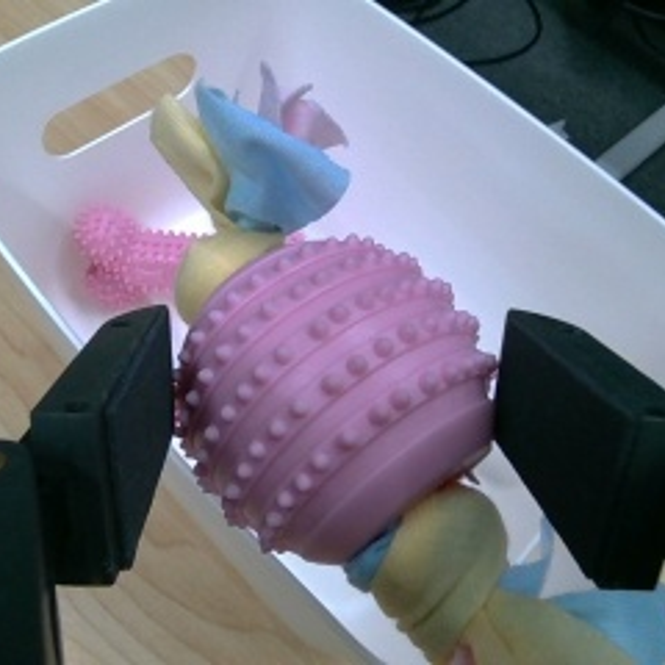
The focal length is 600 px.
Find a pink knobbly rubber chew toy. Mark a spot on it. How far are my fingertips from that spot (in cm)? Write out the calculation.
Where the fingertips would meet: pixel (334, 367), depth ≈ 11.2 cm
Pink knobbly rubber chew toy: pixel (123, 256), depth ≈ 30.0 cm
Ahead = object depth - fingertip depth = 30.0 - 11.2 = 18.8 cm
Right of the fingertips ≈ -9.0 cm
Down from the fingertips ≈ -4.4 cm
Total distance = sqrt(ahead^2 + right^2 + down^2) = sqrt(18.8^2 + (-9.0)^2 + (-4.4)^2) = 21.3 cm
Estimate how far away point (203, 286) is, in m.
0.12
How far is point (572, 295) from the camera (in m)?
0.26
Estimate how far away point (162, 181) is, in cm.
33.3
